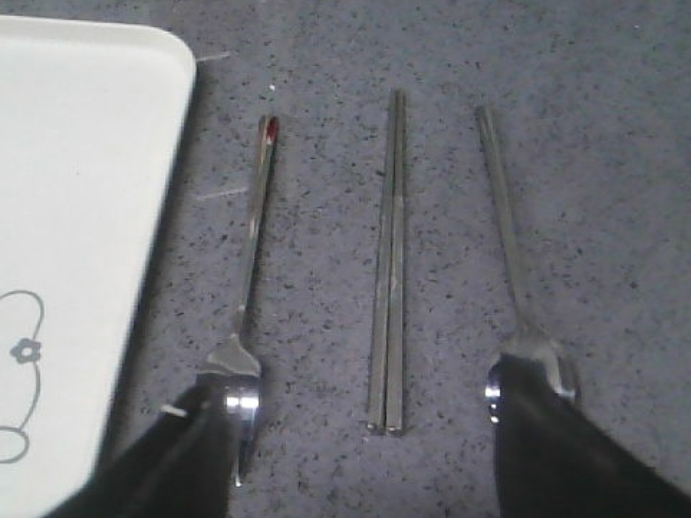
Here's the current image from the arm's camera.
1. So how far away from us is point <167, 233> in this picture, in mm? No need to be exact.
319
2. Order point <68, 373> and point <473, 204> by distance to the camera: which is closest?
point <68, 373>
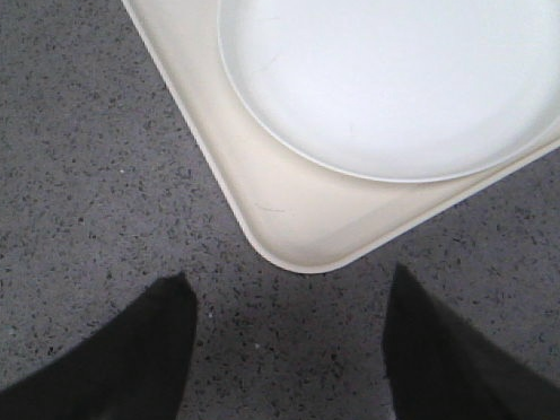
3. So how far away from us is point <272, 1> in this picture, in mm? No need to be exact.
304
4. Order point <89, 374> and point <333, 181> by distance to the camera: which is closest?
point <89, 374>
